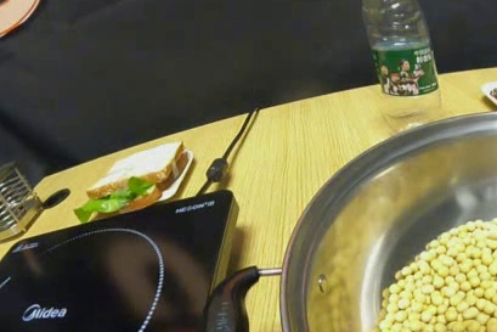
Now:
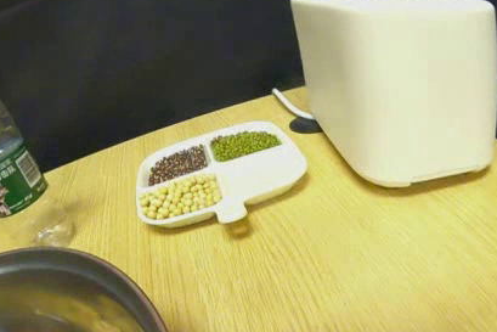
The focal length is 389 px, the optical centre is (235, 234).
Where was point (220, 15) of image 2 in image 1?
out of view
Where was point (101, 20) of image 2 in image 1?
out of view
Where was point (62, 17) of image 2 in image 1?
out of view
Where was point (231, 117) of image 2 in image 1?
out of view
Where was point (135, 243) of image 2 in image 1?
out of view
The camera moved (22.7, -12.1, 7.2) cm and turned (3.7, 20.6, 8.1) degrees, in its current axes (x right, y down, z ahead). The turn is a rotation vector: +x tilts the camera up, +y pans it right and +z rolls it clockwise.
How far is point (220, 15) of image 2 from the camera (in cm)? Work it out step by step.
In image 1: out of view, so can't triangulate
Estimated depth ≈ 49.7 cm
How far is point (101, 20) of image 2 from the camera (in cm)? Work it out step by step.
In image 1: out of view, so can't triangulate
Estimated depth ≈ 45.4 cm
